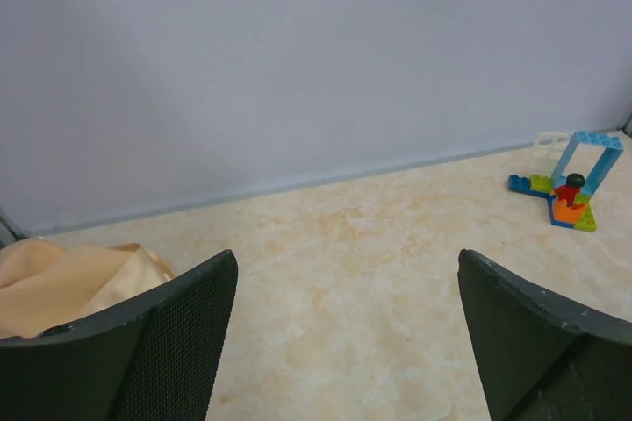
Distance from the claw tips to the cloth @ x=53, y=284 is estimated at 398 mm.
